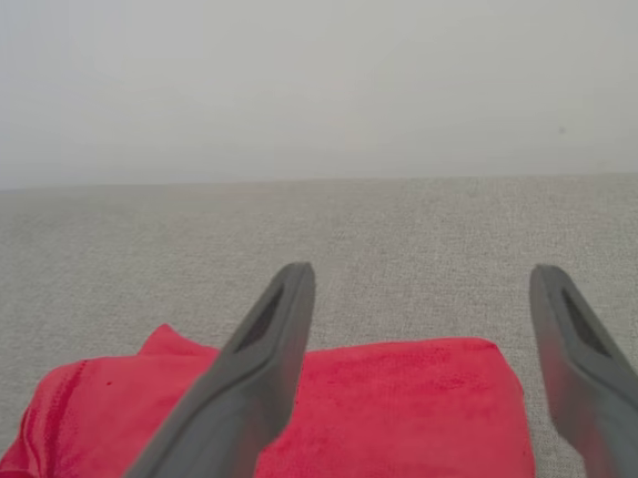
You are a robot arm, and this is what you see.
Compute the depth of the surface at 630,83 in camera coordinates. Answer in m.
Approximately 0.542 m.
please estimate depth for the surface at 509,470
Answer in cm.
The camera is 19.9 cm from the surface at 509,470.
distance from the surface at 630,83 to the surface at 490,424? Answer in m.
About 0.492 m apart.
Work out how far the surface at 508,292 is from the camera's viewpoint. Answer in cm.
Roughly 31.0 cm from the viewpoint.
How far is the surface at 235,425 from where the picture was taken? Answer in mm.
Depth: 82 mm.
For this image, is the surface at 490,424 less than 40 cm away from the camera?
yes
